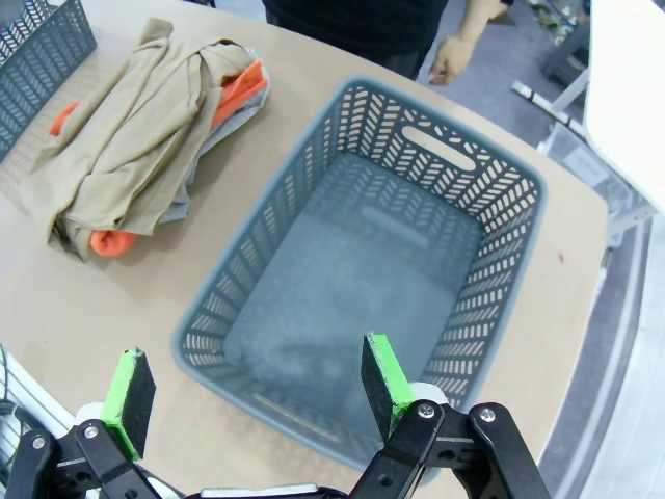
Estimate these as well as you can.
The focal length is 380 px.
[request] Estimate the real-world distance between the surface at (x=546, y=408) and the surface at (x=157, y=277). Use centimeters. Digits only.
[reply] 48.3
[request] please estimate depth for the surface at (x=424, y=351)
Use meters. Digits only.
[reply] 0.391
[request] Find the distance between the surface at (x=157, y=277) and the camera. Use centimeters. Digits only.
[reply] 39.3
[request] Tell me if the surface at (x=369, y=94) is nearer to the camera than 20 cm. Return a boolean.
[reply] false
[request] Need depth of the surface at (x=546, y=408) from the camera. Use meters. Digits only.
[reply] 0.385
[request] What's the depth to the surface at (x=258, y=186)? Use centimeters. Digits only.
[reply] 43.0
